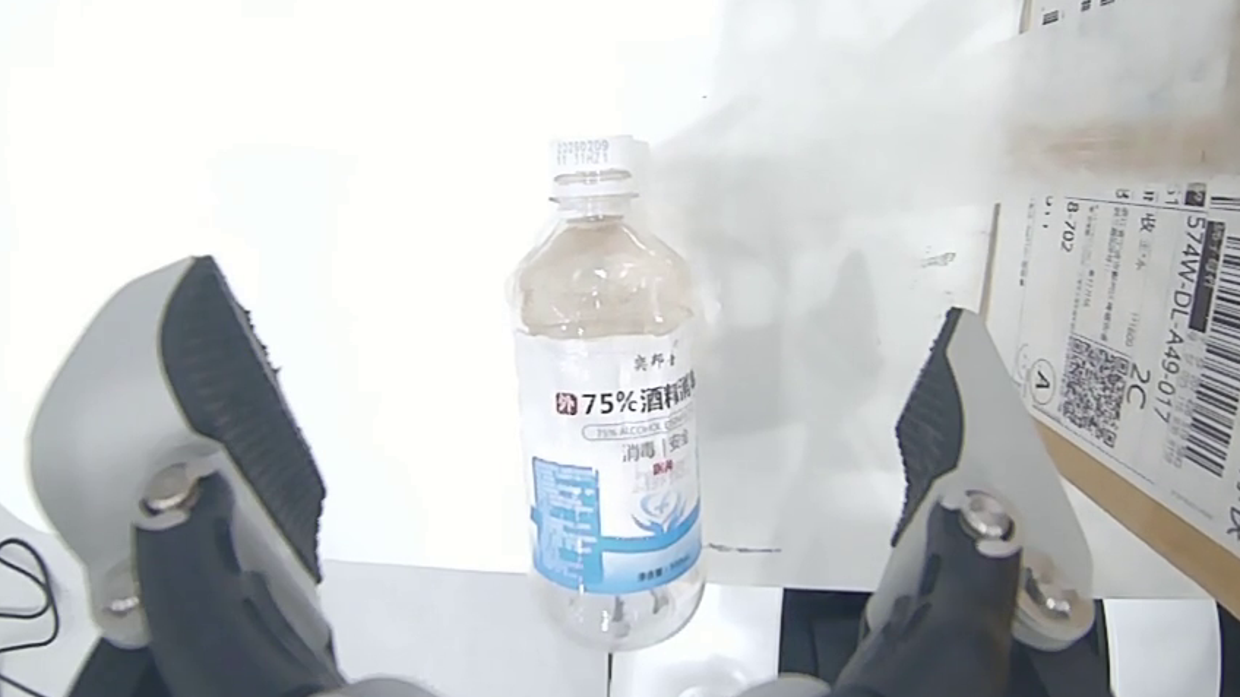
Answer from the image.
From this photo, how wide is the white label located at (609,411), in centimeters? Around 5.6 centimeters across.
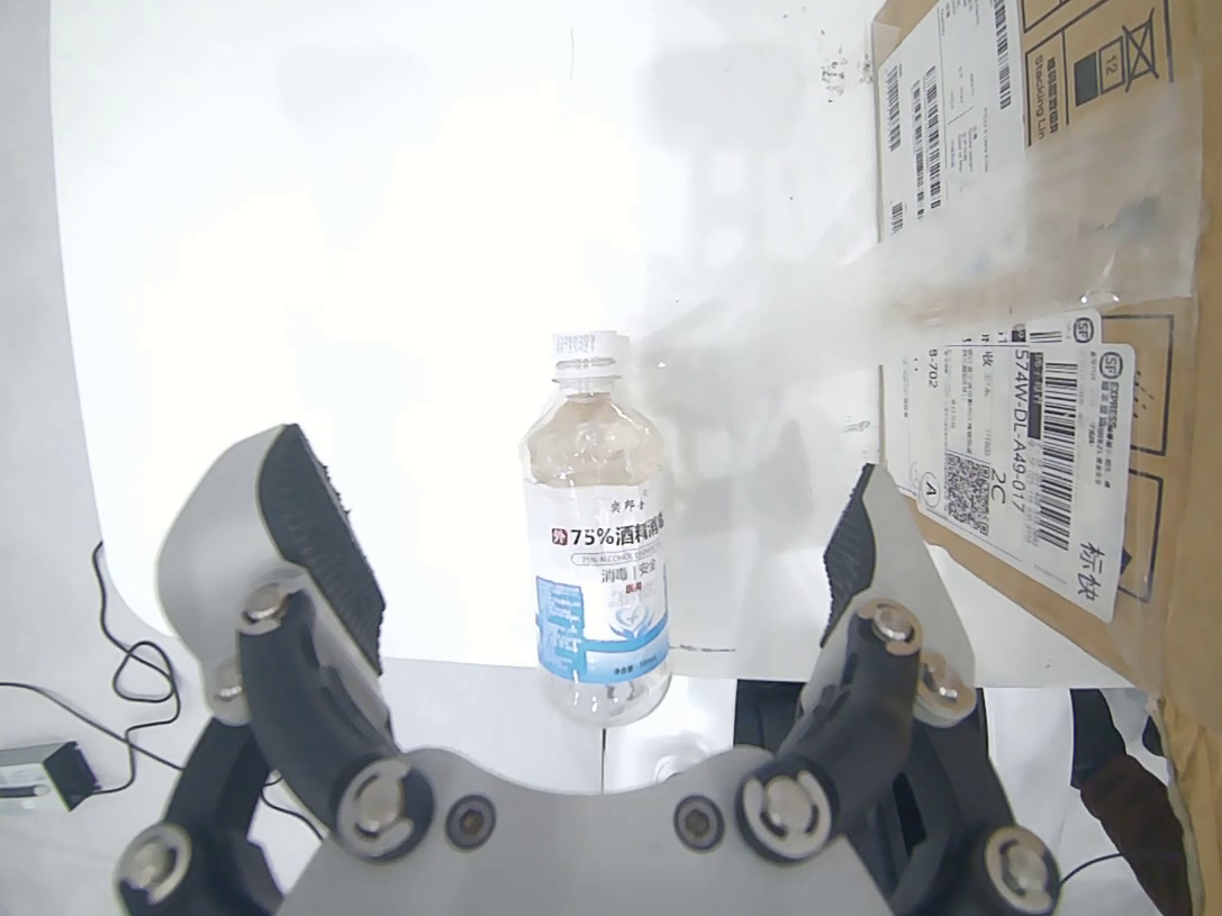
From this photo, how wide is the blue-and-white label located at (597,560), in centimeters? Around 5.9 centimeters across.
